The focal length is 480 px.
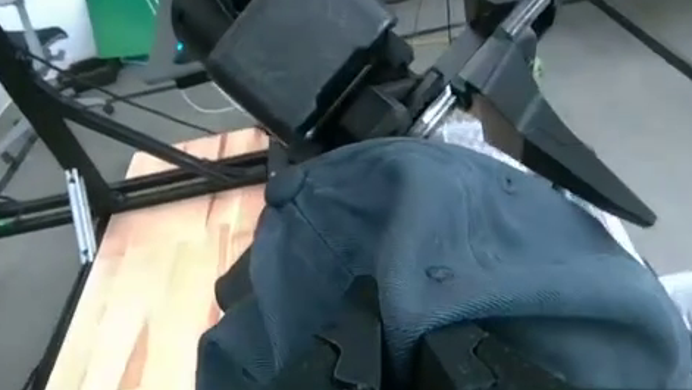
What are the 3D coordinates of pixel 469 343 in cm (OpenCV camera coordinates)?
(1.8, 2.2, 7.0)

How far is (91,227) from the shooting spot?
2.563 ft

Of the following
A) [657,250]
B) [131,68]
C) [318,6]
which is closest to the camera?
[318,6]

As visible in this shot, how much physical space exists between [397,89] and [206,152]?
82.5 cm

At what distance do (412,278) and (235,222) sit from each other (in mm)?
710

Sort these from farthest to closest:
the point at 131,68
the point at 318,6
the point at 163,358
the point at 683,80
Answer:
1. the point at 131,68
2. the point at 683,80
3. the point at 163,358
4. the point at 318,6

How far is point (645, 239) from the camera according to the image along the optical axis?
5.307ft

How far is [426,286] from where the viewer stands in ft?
0.302

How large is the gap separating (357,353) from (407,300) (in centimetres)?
2.3

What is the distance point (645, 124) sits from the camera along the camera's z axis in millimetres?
2091

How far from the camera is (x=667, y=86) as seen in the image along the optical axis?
227.9 cm

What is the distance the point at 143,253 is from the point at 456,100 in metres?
0.688

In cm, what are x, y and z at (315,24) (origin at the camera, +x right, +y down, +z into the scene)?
(-0.9, -5.0, 14.1)

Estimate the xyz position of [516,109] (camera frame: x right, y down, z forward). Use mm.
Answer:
(65, -32, 181)

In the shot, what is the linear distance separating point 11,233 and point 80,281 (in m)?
0.243

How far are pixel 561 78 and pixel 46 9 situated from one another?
3.086 m

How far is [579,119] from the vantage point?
219.2 cm

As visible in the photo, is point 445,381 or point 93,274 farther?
point 93,274

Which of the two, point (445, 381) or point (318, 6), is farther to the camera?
point (318, 6)

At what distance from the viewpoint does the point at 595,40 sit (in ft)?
8.946

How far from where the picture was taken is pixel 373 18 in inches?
5.46

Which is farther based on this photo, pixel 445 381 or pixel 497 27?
pixel 497 27

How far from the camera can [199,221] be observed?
0.795m
